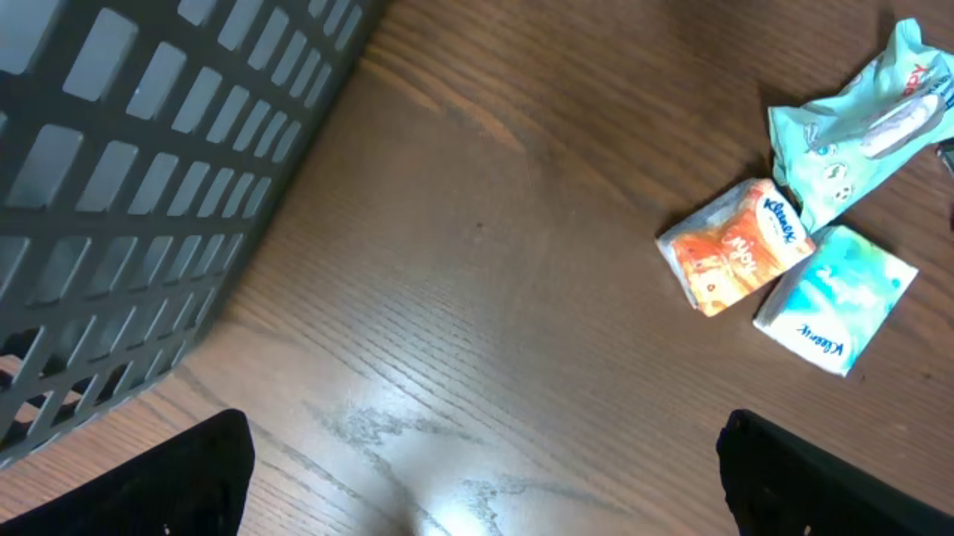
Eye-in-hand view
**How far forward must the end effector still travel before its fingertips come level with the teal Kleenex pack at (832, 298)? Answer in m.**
~0.167 m.

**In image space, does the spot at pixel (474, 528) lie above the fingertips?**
No.

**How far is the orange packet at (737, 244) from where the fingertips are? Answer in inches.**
~9.2 in.

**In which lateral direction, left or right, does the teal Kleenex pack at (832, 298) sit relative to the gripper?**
Right.

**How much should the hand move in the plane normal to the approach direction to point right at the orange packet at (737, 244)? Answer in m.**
0.145 m right / 0.035 m down.

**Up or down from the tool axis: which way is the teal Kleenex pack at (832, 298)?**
Down.

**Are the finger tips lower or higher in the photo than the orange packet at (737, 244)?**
Lower.

